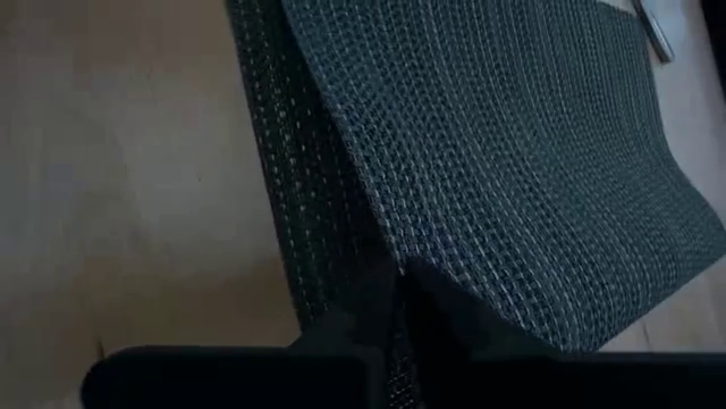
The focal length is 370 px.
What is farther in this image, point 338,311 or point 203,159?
point 203,159

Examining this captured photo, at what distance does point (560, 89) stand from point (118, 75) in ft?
0.775

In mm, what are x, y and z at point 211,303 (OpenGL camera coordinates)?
(-57, -36, -137)

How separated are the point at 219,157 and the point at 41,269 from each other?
0.221 ft

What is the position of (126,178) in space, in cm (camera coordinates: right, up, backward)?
(-8.5, 1.0, -13.0)

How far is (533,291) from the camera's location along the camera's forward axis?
149 mm

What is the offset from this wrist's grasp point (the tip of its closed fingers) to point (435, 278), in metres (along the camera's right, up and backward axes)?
(0.006, 0.002, 0.024)

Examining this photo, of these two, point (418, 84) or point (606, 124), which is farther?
point (606, 124)

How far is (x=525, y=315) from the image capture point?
142 mm

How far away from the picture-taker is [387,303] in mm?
72

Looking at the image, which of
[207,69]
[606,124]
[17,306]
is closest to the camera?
[17,306]

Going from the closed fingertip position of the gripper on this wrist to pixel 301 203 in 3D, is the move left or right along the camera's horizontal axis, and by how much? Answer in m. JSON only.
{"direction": "left", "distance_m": 0.034}

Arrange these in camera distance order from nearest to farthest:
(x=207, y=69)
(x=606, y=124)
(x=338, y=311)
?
(x=338, y=311) → (x=207, y=69) → (x=606, y=124)

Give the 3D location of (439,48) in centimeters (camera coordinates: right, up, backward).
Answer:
(3.7, 7.8, -18.1)

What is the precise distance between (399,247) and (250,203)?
0.212ft

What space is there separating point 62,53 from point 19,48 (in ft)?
0.036

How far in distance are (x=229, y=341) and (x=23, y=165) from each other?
89 mm

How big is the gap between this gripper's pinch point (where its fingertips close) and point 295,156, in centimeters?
6.1

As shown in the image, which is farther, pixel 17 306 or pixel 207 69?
pixel 207 69

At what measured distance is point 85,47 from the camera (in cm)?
13.1

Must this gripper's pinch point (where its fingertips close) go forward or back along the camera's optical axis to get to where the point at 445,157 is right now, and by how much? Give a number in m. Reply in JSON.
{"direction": "forward", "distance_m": 0.050}

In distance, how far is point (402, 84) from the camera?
16.3cm

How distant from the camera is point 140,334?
124 millimetres

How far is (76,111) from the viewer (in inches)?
4.96

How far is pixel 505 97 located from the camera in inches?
7.96

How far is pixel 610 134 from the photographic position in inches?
9.59
